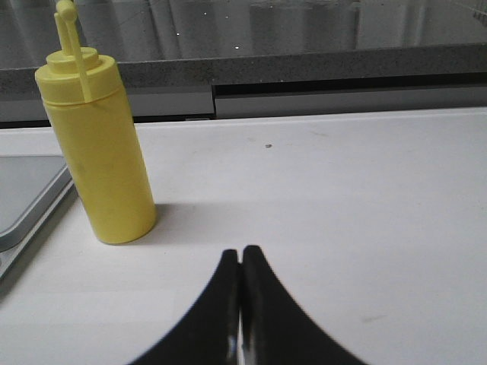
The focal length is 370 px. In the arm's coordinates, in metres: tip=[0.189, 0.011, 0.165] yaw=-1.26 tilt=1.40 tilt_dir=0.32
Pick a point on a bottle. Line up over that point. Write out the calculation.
Bottle: pixel (84, 94)
Where the gripper would land: below the picture
Offset right in the picture: about -0.118 m
Offset up in the picture: about 0.183 m
Picture right, in the arm's axes = (cos(yaw), sin(yaw)) = (cos(-1.26), sin(-1.26)) = (0.306, -0.952)
Picture up, in the arm's axes = (-sin(yaw), cos(yaw)) = (0.952, 0.306)
Move = offset right * picture right + offset up * picture up = -0.118 * (0.306, -0.952) + 0.183 * (0.952, 0.306) = (0.138, 0.168) m
New position = tip + move = (0.189, 0.011) + (0.138, 0.168) = (0.327, 0.179) m
Distance to move = sqrt(0.138^2 + 0.168^2) = 0.217 m
Lined up before the move (within 0.02 m)? 0.217 >= 0.02, so no
